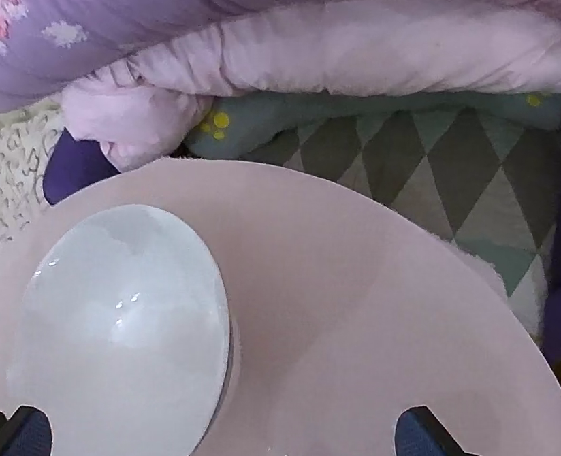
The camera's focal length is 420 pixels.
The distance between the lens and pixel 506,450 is 5.4 in.
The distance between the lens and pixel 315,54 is 17.6 in.
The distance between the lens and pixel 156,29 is 14.7 in.
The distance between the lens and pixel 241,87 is 20.9 in.
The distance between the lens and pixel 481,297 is 6.8 in.
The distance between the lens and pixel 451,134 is 22.3 in.
